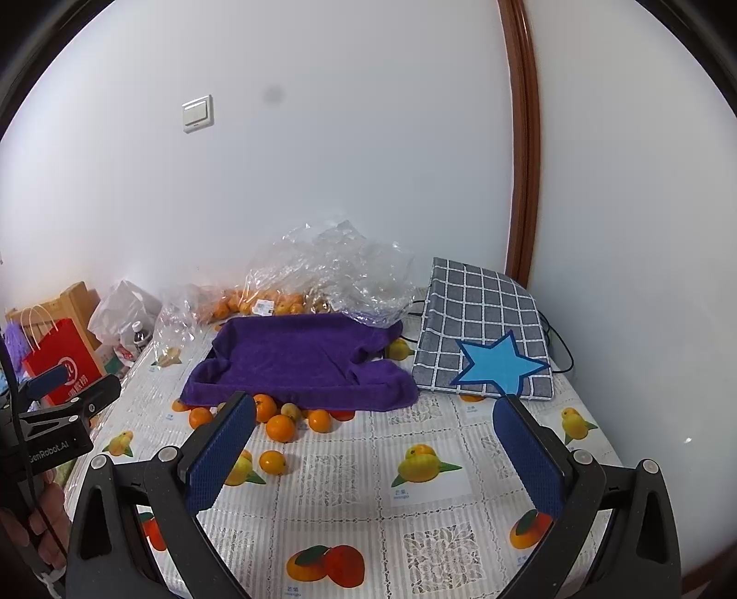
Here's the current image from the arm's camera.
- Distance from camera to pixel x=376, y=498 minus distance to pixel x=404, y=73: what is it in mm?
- approximately -195 millimeters
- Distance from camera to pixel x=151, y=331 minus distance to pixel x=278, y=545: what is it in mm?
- approximately 386 millimeters
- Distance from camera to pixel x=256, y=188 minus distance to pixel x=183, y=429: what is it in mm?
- approximately 247 millimeters
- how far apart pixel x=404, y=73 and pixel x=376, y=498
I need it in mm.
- approximately 798 millimeters
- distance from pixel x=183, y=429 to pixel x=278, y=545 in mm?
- approximately 248 millimeters
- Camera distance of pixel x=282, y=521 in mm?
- approximately 250 millimeters
